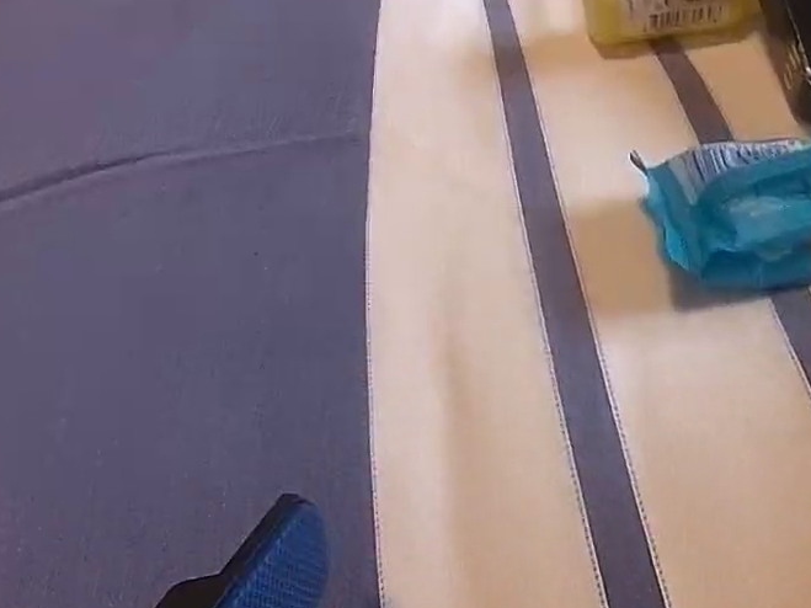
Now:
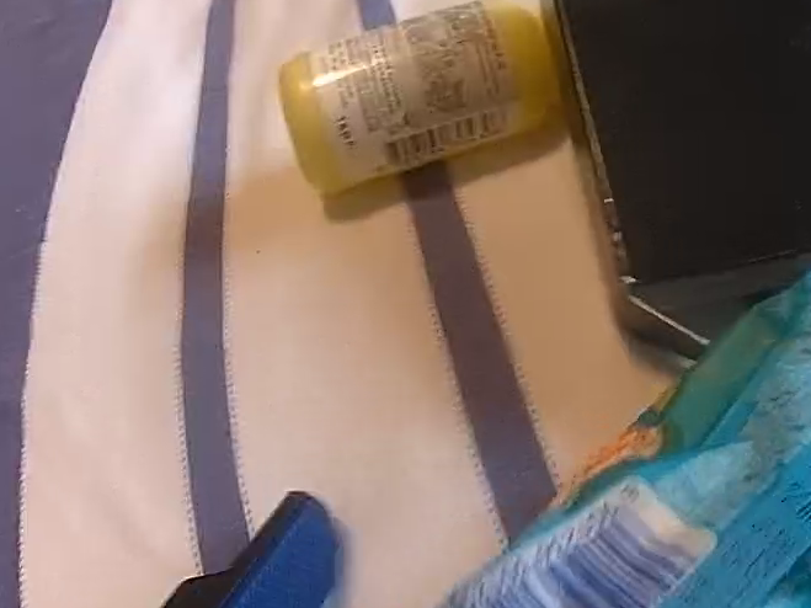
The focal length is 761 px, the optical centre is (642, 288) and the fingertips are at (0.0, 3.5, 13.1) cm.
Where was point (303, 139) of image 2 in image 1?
[597, 6]
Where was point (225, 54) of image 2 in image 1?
out of view
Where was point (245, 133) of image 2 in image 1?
[527, 15]
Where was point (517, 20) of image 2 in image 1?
out of view
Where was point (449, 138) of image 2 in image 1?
[687, 19]
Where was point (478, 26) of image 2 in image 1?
out of view
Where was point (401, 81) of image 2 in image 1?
out of view
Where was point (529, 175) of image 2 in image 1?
[731, 48]
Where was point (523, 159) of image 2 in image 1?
[726, 40]
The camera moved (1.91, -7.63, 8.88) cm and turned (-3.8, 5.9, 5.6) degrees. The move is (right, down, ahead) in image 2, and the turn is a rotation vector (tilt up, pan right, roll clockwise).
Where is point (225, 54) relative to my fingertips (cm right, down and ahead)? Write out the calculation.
Same point in image 1: out of view, so can't triangulate
Estimated depth ≈ 18.9 cm
Right of the camera ≈ -12.0 cm
Down from the camera ≈ -6.7 cm
From the fingertips = (right, down, depth) - fingertips = (-12.0, -6.7, 18.9) - (0.0, 3.5, 13.1) = (-12.0, -10.2, 5.8) cm
Between the fingers? no
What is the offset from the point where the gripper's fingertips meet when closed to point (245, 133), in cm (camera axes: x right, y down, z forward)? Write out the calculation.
Same point in image 1: (527, 15)
Lens distortion: too large to triangulate
Estimated depth ≈ 16.7 cm
Right of the camera ≈ -9.8 cm
Down from the camera ≈ -3.8 cm
From the fingertips = (right, down, depth) - fingertips = (-9.8, -3.8, 16.7) - (0.0, 3.5, 13.1) = (-9.8, -7.3, 3.6) cm
Between the fingers? no
